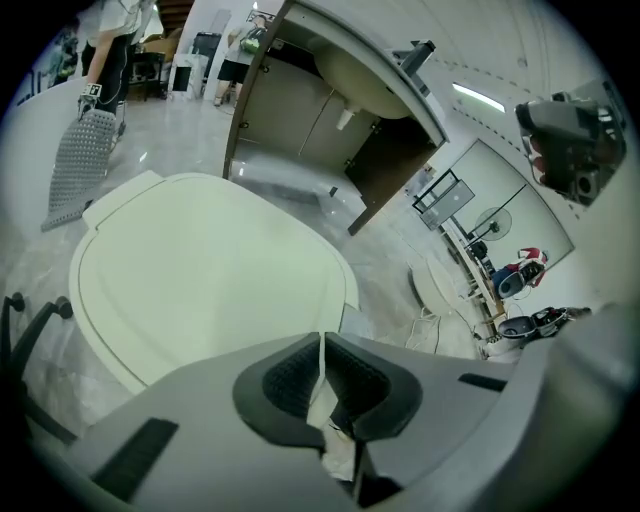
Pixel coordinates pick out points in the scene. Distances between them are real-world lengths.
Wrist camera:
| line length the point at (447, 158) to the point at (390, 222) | 374.6 centimeters |
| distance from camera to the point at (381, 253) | 104.5 centimeters |
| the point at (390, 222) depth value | 149.5 centimeters |
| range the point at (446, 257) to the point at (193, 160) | 330.6 centimeters |
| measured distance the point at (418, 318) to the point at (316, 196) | 110.9 centimeters |
